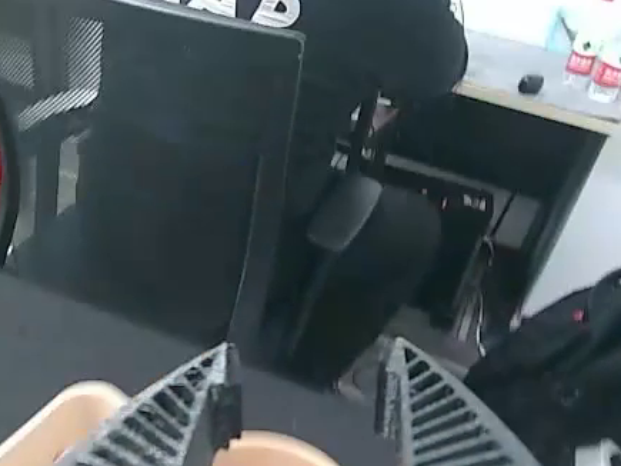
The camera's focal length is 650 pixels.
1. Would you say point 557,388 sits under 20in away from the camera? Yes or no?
No.
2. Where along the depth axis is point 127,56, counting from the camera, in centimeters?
66.1
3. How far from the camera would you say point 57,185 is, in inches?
31.2
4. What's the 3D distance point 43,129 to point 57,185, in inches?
3.0
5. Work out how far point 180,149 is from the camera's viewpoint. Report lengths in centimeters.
70.8
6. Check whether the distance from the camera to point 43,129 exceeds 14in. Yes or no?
Yes.
